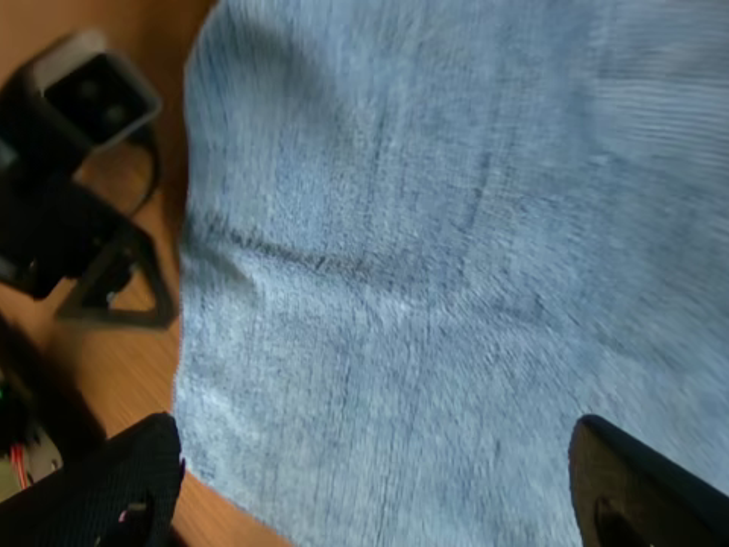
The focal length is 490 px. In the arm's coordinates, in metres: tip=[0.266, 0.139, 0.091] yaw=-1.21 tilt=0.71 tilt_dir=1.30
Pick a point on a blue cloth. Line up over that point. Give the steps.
Blue cloth: pixel (523, 222)
Going straight down, the gripper lands at: (530, 360)
Error right in the picture ≈ -0.002 m
Error up in the picture ≈ 0.050 m
Picture right, in the arm's axes = (cos(yaw), sin(yaw)) = (cos(-1.21), sin(-1.21)) = (0.353, -0.936)
Picture up, in the arm's axes = (-sin(yaw), cos(yaw)) = (0.936, 0.353)
Move = error right × picture right + error up × picture up = -0.002 × (0.353, -0.936) + 0.050 × (0.936, 0.353) = (0.046, 0.020) m
New position = tip + move = (0.266, 0.139) + (0.046, 0.020) = (0.312, 0.159) m
Length of the move = √(0.046² + 0.020²) = 0.050 m
Already lined up (within 0.02 m)? 0.050 ≥ 0.02, so no
